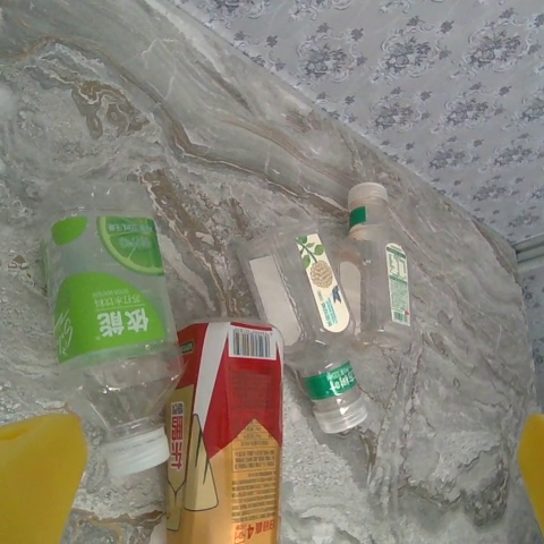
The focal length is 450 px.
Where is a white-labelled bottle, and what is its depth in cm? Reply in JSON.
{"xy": [373, 252], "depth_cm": 41.1}
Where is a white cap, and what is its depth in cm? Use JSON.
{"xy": [134, 453], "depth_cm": 23.0}
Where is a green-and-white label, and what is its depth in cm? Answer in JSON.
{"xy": [398, 280], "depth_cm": 40.5}
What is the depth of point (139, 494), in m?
0.265
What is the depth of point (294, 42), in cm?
45.5
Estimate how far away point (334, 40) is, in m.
0.450
